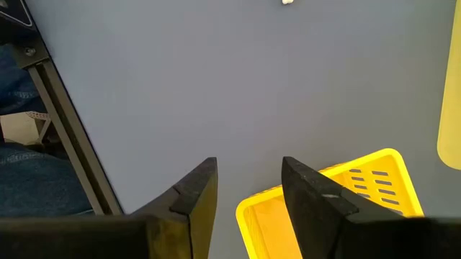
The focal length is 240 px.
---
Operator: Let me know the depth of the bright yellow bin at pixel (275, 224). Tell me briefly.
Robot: Somewhere near 198 millimetres.
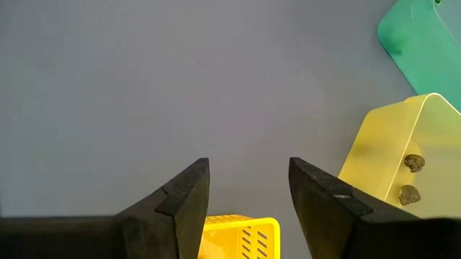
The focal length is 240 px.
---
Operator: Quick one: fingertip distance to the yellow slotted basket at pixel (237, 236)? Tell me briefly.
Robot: It measures 143 millimetres.
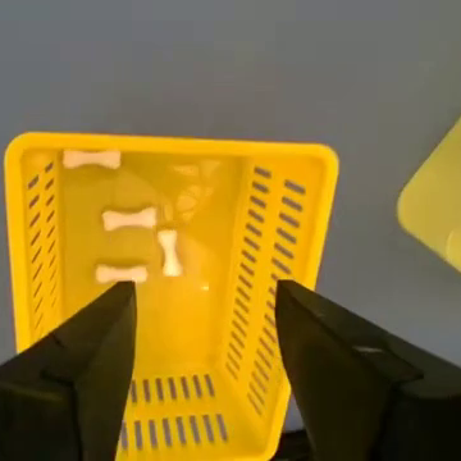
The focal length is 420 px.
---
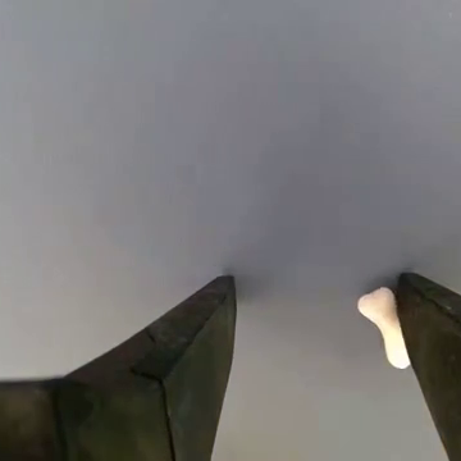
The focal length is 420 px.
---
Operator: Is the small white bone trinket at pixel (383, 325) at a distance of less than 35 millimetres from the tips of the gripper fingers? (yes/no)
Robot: Yes.
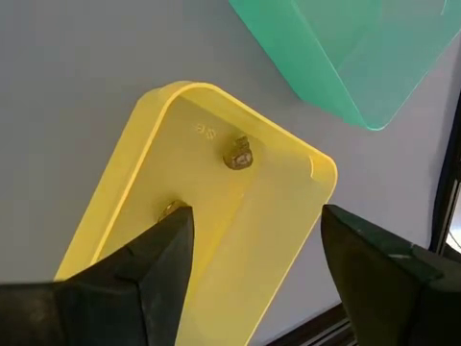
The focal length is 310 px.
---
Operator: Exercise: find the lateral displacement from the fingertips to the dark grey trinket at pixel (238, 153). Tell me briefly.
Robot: I'd say 3 millimetres left.
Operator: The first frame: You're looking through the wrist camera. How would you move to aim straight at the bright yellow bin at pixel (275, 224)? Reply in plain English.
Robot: Needs 28 millimetres right and 89 millimetres down to point at the bright yellow bin at pixel (275, 224).
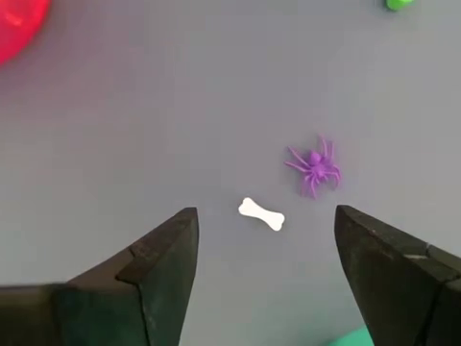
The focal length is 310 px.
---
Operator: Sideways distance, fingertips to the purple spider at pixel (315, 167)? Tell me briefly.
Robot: 34 millimetres right or so.
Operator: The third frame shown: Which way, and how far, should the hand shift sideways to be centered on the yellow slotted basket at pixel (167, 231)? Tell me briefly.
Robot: 13 millimetres left, roughly.
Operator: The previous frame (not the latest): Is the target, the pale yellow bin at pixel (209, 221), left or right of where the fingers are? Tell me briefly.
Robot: Left!
